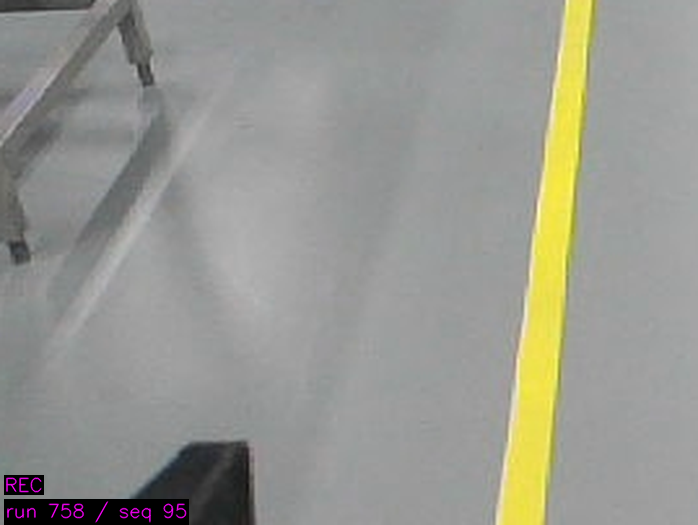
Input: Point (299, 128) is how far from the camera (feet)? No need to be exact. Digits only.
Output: 8
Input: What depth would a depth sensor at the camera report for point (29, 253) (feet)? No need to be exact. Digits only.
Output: 7
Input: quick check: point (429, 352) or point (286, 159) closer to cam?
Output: point (429, 352)
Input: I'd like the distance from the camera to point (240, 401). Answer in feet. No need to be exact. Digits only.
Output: 6
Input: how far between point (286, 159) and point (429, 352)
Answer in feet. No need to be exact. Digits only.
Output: 2
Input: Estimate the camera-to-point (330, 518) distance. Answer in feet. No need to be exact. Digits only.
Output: 5
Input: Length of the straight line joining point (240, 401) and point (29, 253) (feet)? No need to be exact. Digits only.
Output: 2
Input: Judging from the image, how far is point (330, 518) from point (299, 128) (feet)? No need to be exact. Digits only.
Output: 3
